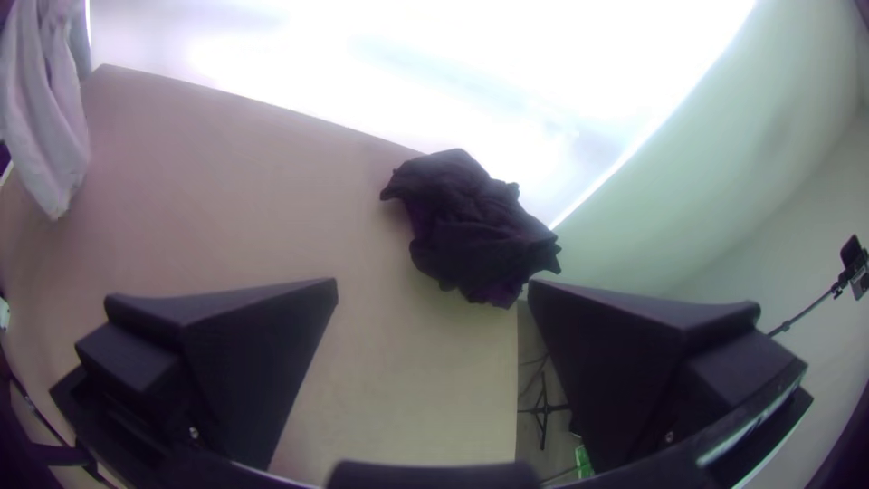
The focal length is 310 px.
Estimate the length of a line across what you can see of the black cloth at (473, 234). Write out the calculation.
Physical size ≈ 27.5 cm
Edges: (415, 158), (519, 293)
Apparent size = √((519 − 415)² + (293 − 158)²) = 170 px
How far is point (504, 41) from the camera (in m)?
0.544
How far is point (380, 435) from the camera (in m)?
0.304
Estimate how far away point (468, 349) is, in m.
0.419
